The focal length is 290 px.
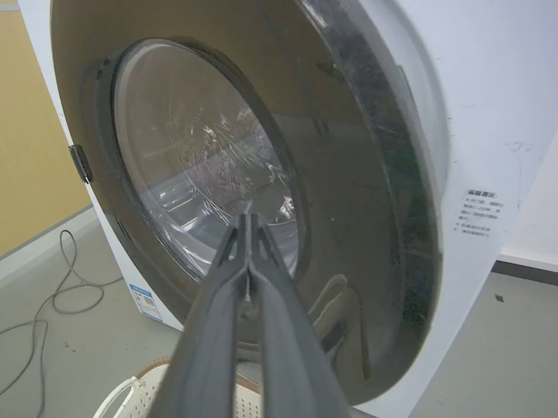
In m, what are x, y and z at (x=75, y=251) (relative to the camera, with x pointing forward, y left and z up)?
(0.964, 0.753, -0.159)

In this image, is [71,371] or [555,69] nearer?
[555,69]

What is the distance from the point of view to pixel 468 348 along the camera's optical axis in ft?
2.229

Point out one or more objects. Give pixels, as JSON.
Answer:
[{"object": "door", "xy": [337, 174]}]

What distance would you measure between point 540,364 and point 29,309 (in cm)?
129.3

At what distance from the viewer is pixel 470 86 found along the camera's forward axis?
0.755ft

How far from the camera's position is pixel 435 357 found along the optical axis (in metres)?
0.395

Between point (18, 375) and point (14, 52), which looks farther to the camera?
point (14, 52)

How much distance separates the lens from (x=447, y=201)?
0.281 metres

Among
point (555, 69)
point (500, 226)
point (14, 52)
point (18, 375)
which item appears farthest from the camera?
point (14, 52)

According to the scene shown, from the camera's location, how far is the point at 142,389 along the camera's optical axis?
0.461 meters

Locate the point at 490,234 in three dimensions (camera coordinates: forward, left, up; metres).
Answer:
(0.283, -0.195, -0.024)

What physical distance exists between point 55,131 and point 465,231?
1168 millimetres

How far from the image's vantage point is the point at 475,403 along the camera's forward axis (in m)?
0.581

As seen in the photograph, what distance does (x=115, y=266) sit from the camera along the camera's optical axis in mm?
894

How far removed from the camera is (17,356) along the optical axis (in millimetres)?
617

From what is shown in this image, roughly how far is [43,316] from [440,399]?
39.27 inches

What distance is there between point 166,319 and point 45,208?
681 millimetres
